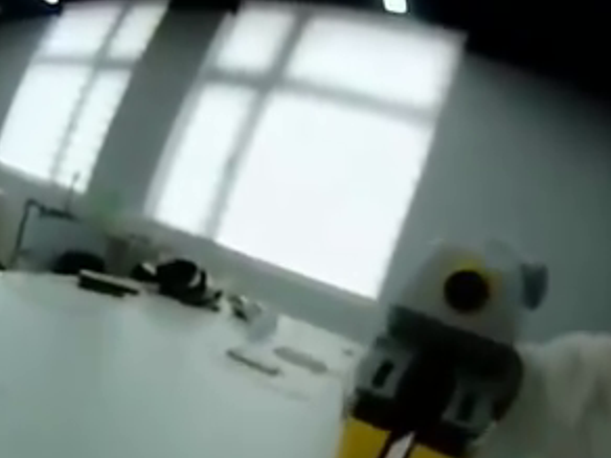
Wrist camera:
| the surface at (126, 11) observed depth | 330 cm |
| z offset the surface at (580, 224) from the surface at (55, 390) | 156 cm |
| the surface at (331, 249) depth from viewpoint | 256 cm |
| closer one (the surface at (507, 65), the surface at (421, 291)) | The surface at (421, 291) |
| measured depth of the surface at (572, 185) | 219 cm |
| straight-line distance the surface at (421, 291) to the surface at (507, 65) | 265 cm |
